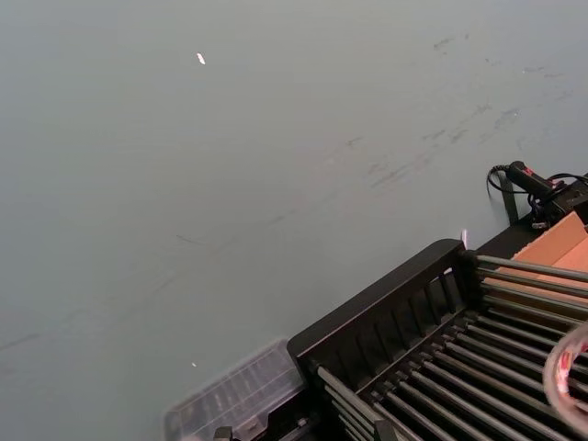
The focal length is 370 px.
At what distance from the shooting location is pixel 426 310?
428 millimetres

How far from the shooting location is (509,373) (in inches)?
13.08

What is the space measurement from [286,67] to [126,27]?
149 mm

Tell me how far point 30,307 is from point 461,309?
1.544 feet

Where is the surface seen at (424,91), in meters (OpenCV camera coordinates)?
(0.159, -0.162, 0.455)

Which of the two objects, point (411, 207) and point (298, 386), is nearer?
point (298, 386)

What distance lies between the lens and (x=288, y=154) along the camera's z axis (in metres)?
0.403

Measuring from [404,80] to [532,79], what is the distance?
0.239 meters

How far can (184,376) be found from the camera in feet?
1.414

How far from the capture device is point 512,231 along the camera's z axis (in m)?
0.572

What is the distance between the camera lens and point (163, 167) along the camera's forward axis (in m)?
0.362

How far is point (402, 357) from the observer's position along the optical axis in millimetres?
411

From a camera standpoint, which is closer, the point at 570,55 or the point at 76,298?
the point at 76,298

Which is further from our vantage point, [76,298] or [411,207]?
[411,207]

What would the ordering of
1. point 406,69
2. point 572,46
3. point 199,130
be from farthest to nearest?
point 572,46
point 406,69
point 199,130

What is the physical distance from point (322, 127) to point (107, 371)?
0.363 meters

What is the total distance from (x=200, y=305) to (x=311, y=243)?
14.7 cm

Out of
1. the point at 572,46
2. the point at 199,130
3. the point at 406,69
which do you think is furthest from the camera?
the point at 572,46

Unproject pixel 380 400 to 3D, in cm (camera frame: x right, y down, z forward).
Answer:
(8.7, 18.8, 37.9)

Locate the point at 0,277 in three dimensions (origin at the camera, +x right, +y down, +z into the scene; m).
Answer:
(-0.286, 0.054, 0.348)

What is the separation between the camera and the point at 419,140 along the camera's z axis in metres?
0.473

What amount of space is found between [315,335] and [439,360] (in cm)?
13.7

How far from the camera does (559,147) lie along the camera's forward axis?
23.73 inches
